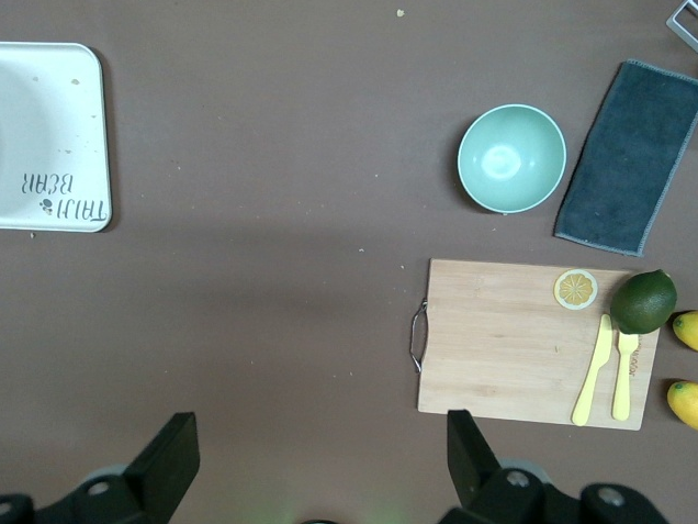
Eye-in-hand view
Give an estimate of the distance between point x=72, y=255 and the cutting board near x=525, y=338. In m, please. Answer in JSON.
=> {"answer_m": 0.695}
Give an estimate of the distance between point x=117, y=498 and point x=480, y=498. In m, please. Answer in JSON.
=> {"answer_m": 0.086}
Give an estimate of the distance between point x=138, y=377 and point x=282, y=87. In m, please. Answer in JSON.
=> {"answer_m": 0.506}
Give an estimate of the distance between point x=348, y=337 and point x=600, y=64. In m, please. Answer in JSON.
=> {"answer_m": 0.506}
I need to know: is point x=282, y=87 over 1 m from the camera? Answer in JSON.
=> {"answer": false}
